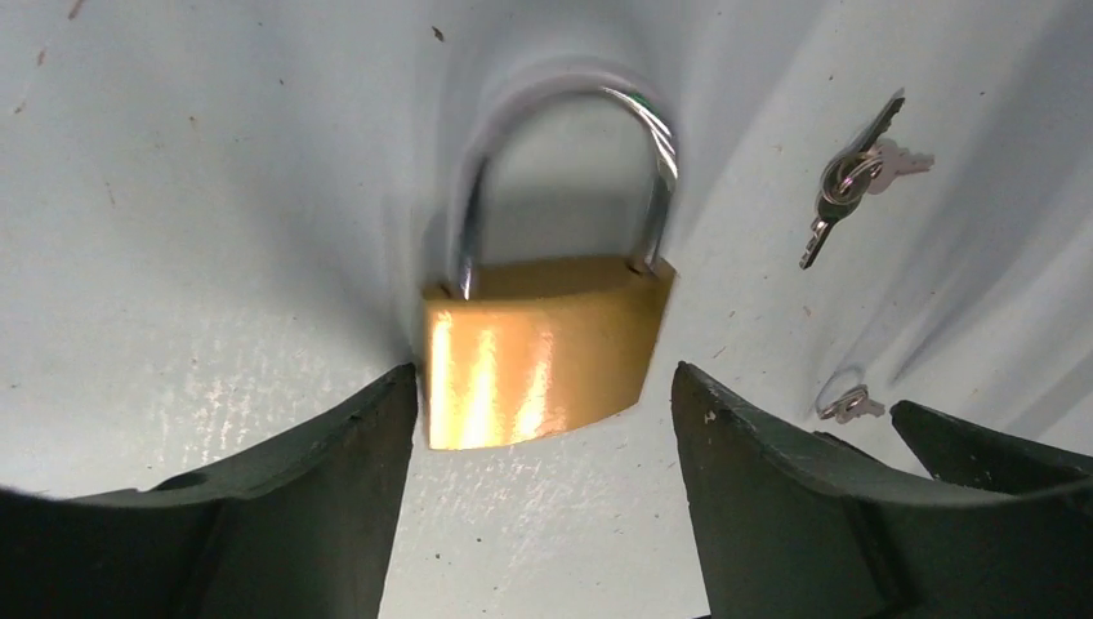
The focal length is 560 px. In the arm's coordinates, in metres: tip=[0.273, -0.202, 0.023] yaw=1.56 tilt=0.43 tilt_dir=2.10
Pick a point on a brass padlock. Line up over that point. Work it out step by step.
Brass padlock: at (544, 325)
Spot straight below the gripper: (544, 381)
Offset right in the image ≈ -0.001 m
Offset up in the image ≈ 0.022 m
Image right, in the arm's axes = (cos(yaw), sin(yaw)) = (cos(1.56), sin(1.56)) = (0.011, 1.000)
Image up, in the arm's axes = (-sin(yaw), cos(yaw)) = (-1.000, 0.011)
Move = offset right × image right + offset up × image up = -0.001 × (0.011, 1.000) + 0.022 × (-1.000, 0.011) = (-0.022, -0.001) m
Goal = tip + move = (0.273, -0.202) + (-0.022, -0.001) = (0.251, -0.203) m
Distance to move = √((-0.022)² + (-0.001)²) = 0.022 m
Lined up before moving (within 0.02 m)? 0.022 ≥ 0.02, so no
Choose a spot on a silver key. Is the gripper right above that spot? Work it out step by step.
Silver key: at (852, 170)
Spot straight below the gripper: (544, 381)
Offset right in the image ≈ 0.101 m
Offset up in the image ≈ 0.040 m
Image right, in the arm's axes = (cos(yaw), sin(yaw)) = (cos(1.56), sin(1.56)) = (0.011, 1.000)
Image up, in the arm's axes = (-sin(yaw), cos(yaw)) = (-1.000, 0.011)
Move = offset right × image right + offset up × image up = 0.101 × (0.011, 1.000) + 0.040 × (-1.000, 0.011) = (-0.039, 0.101) m
Goal = tip + move = (0.273, -0.202) + (-0.039, 0.101) = (0.234, -0.101) m
Distance to move = √((-0.039)² + 0.101²) = 0.108 m
Lined up (within 0.02 m)? 0.108 ≥ 0.02, so no
